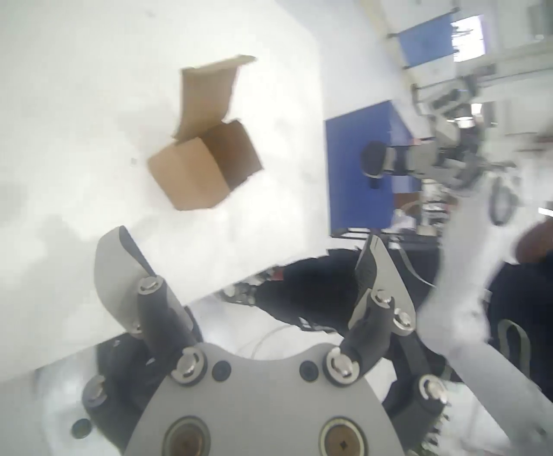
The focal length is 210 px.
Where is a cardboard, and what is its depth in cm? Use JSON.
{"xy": [210, 176], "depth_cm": 22.9}
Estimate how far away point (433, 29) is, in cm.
312.8
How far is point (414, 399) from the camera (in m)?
0.060
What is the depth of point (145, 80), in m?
0.261
